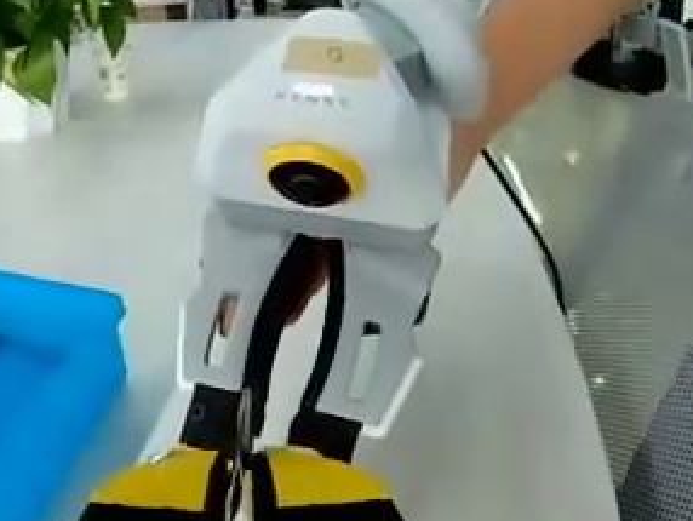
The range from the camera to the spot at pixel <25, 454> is 0.165 metres.
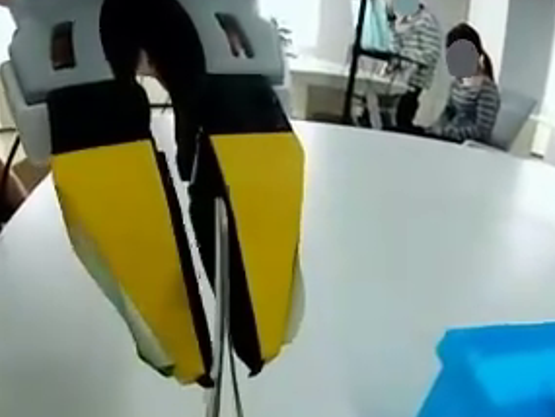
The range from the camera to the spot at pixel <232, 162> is 0.083 metres.
